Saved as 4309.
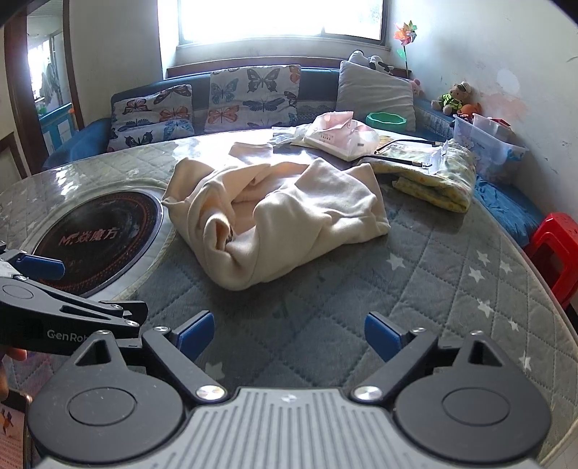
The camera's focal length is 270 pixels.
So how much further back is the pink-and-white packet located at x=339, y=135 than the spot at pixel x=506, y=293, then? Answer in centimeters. 19.9 cm.
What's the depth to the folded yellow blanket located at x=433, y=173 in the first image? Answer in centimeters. 34.5 cm.
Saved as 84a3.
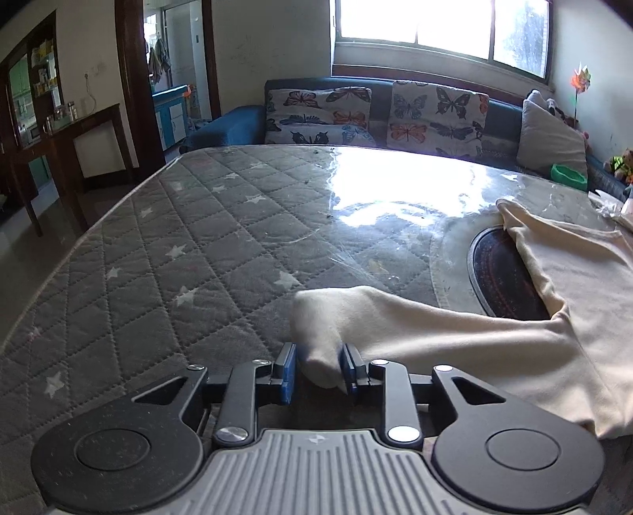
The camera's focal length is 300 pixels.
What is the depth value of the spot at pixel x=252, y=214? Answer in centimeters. 33.0 cm.
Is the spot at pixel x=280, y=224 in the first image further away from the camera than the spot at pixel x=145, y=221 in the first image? Nope.
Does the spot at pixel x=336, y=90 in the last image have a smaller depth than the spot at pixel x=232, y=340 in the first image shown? Nope.
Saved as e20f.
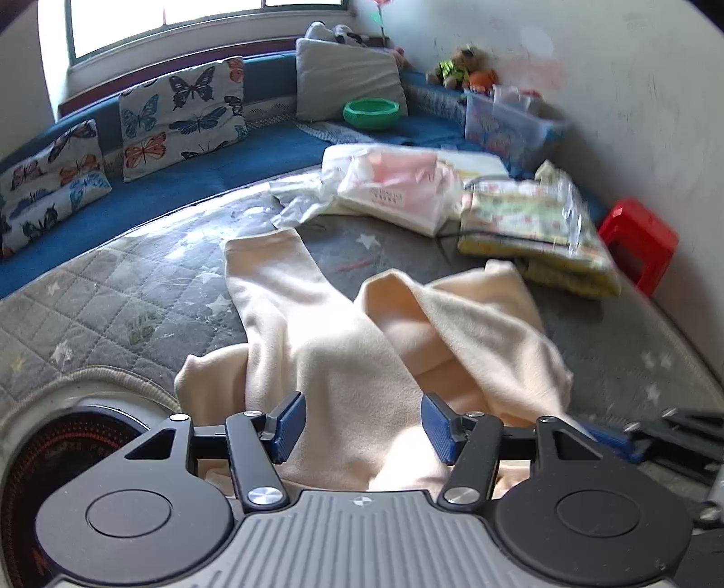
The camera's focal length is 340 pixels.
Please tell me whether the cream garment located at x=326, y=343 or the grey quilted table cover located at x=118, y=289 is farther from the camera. The grey quilted table cover.
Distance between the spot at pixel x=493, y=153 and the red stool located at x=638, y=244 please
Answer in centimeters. 73.4 cm.
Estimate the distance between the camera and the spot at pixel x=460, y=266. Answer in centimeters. 31.7 cm.
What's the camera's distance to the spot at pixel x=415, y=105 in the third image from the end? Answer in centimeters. 162.3 cm.
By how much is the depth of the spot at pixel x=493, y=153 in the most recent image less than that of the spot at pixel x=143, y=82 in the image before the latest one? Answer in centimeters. 45.7 cm.
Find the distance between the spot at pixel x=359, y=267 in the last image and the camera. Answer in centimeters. 30.6 cm.
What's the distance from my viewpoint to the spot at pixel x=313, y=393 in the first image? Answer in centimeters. 5.5 cm.
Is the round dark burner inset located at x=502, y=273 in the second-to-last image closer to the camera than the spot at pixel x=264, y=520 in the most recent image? Nope.
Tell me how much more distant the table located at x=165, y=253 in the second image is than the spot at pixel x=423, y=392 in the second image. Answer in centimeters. 19.0 cm.
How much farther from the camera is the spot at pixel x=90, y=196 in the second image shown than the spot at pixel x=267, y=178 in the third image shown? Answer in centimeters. 107.9 cm.
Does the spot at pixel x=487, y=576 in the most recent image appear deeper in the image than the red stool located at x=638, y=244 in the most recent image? Nope.
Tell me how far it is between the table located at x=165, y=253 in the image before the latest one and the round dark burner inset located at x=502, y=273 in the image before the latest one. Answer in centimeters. 34.8 cm.
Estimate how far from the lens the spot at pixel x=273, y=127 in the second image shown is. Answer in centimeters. 146.6 cm.
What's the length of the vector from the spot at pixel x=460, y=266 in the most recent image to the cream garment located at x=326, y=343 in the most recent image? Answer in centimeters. 17.7 cm.
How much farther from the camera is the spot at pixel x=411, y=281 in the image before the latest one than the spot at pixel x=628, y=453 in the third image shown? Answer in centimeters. 13.1 cm.
